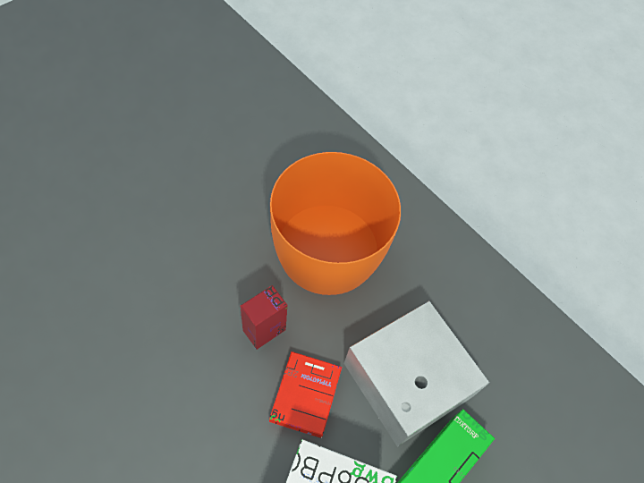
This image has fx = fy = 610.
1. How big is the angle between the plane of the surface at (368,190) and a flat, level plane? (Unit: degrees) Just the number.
86
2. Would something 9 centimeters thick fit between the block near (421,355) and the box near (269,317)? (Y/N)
N
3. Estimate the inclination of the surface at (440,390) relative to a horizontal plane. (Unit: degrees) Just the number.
0
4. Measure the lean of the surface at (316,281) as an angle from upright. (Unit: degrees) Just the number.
6
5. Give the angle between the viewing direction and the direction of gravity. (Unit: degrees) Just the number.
29
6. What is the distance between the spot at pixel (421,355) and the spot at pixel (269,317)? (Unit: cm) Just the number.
13
